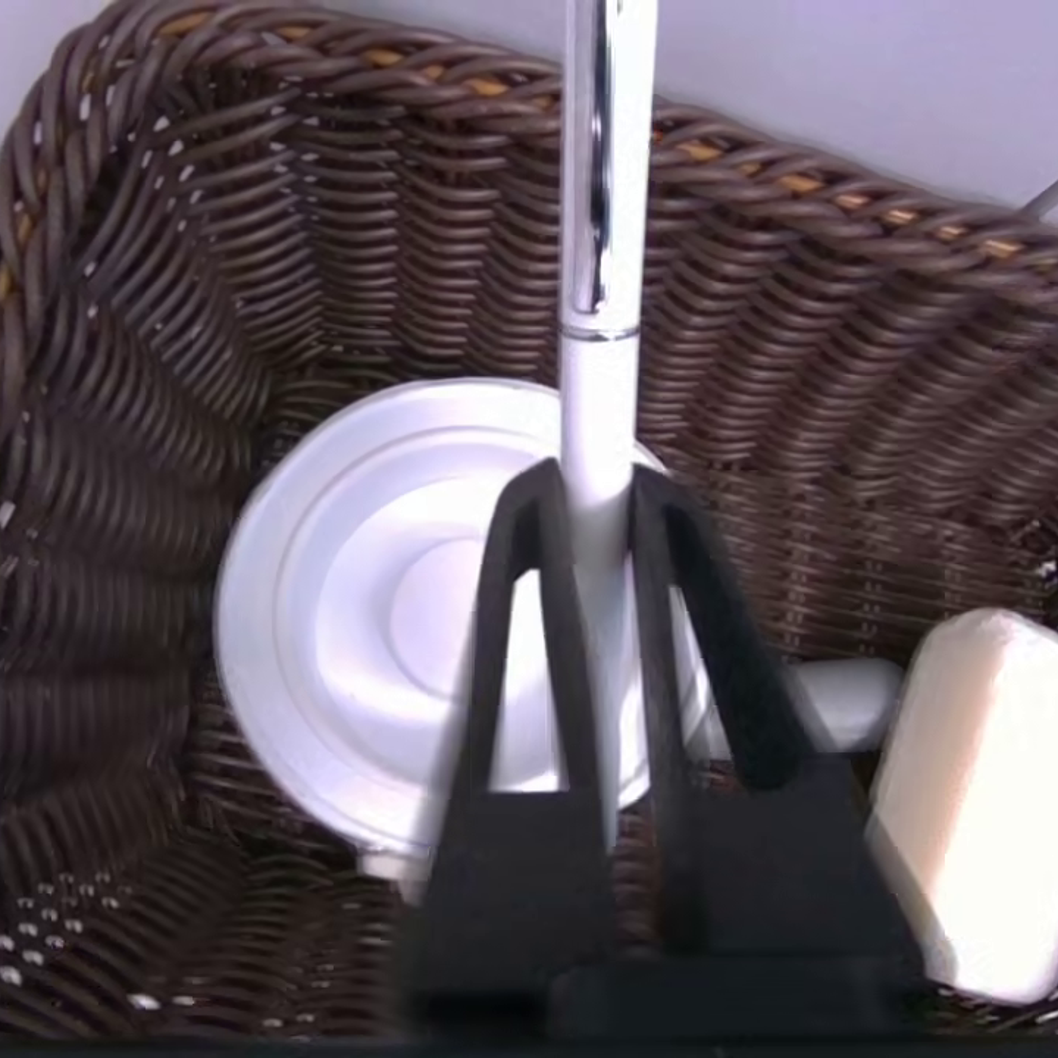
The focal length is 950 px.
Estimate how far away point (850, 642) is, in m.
0.270
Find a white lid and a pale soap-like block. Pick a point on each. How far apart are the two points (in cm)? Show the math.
White lid: at (354, 548), depth ≈ 22.2 cm
Pale soap-like block: at (995, 783), depth ≈ 21.9 cm
Gap in the image plane ≈ 15.8 cm
Depth gap = 22.2 - 21.9 = 0.3 cm
Distance = sqrt(gap in the image plane^2 + depth gap^2) = sqrt(15.8^2 + 0.3^2) = 15.8 cm
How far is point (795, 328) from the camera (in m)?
0.218
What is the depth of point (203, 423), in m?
0.230
